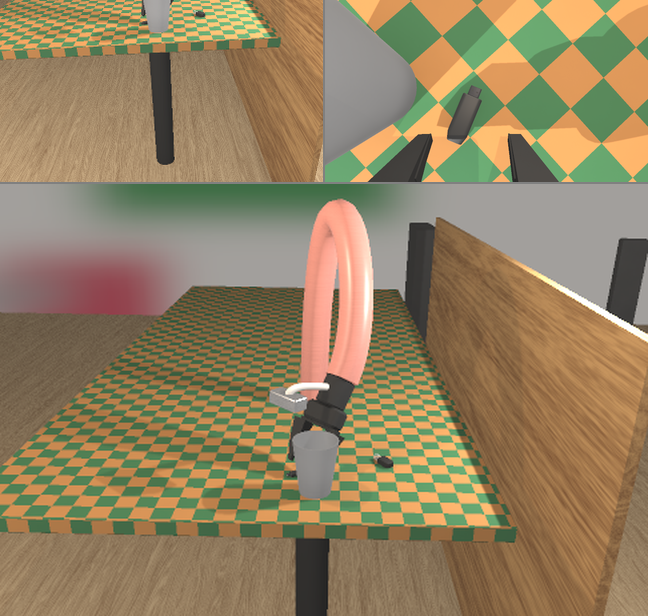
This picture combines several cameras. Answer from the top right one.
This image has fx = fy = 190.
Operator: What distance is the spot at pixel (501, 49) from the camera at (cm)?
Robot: It's about 13.8 centimetres away.
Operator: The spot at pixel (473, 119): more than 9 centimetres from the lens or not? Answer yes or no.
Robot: Yes.
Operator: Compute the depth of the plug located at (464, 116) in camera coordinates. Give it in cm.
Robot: Looks like 12.8 centimetres.
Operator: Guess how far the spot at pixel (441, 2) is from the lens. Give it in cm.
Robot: The depth is 13.8 centimetres.
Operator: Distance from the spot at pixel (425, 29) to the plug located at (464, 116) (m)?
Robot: ~0.069 metres
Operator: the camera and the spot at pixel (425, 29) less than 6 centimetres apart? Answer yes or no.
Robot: No.
